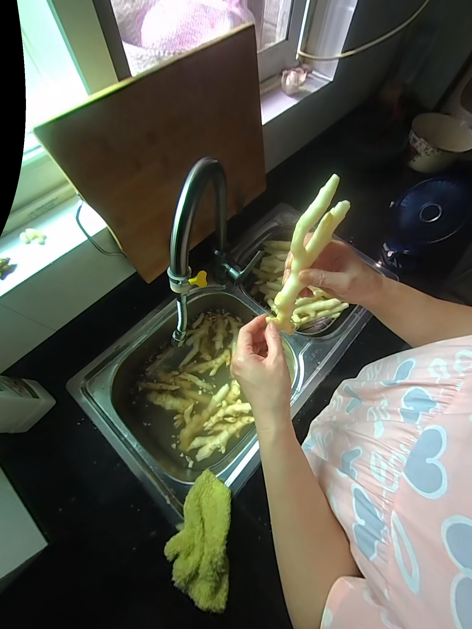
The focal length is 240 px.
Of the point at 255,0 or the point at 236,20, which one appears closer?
the point at 236,20

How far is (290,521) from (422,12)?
1.079 m

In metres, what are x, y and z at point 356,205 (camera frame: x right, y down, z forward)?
(0.495, -0.451, 0.987)

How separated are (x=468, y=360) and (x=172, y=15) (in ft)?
4.424

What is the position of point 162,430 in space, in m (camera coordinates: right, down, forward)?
(-0.183, 0.288, 0.594)

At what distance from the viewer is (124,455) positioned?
0.471 m

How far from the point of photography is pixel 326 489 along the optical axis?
0.280m

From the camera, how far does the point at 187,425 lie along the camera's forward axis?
0.604 m

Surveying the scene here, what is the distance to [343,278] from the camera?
281 mm

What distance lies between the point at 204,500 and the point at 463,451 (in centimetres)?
41.6

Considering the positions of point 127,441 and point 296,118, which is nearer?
point 127,441

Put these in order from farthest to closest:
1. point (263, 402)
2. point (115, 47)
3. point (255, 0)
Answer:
point (255, 0) → point (115, 47) → point (263, 402)

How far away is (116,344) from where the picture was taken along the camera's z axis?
56.7 cm

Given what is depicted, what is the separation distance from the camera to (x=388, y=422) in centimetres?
26.8

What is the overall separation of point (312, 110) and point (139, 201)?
657 mm

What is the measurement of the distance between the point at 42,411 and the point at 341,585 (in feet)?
1.789

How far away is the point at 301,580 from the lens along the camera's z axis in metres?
0.227

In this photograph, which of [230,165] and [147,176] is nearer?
[147,176]

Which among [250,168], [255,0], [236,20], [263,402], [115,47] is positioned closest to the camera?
[263,402]

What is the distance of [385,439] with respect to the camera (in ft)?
0.838

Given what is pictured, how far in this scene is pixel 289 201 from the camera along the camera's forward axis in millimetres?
965

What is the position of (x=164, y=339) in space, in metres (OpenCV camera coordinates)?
(-0.205, 0.070, 0.686)

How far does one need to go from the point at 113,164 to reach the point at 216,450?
614 mm
